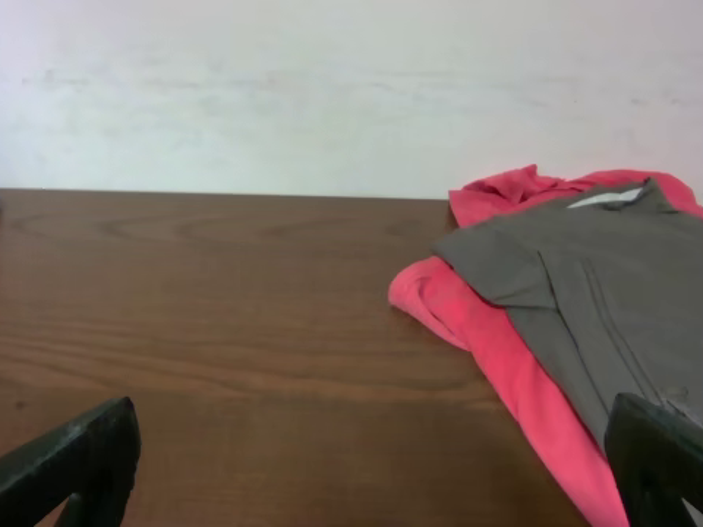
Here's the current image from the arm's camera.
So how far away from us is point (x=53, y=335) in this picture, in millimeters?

About 387 millimeters

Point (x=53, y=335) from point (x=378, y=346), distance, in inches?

About 10.2 inches

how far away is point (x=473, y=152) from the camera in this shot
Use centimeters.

About 58.3 centimeters

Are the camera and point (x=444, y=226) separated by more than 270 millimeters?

Yes

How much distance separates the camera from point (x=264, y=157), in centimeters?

About 61.0 centimeters

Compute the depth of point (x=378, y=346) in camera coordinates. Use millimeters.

About 370 millimeters

